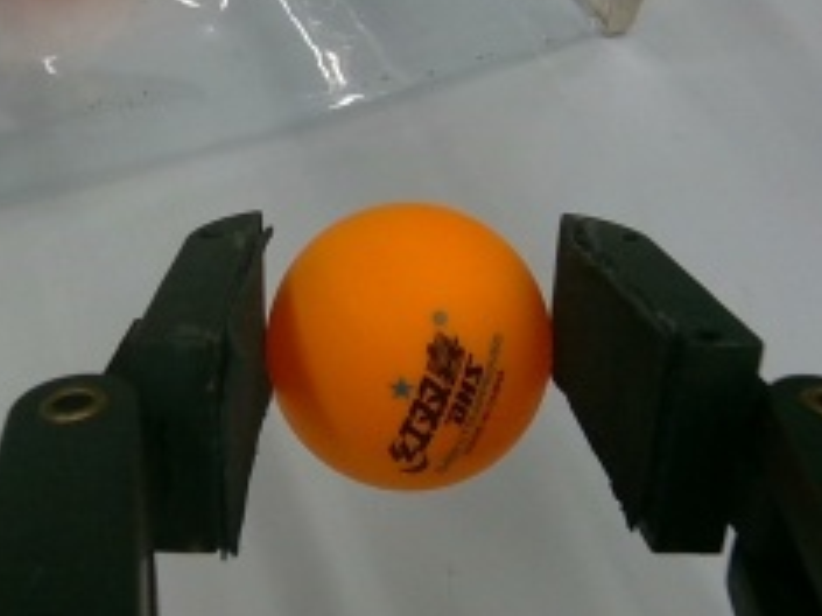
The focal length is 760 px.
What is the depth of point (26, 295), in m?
0.185
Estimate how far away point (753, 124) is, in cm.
24.3
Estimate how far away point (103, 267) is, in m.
0.190
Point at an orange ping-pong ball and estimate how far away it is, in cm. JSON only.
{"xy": [407, 344], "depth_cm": 7.6}
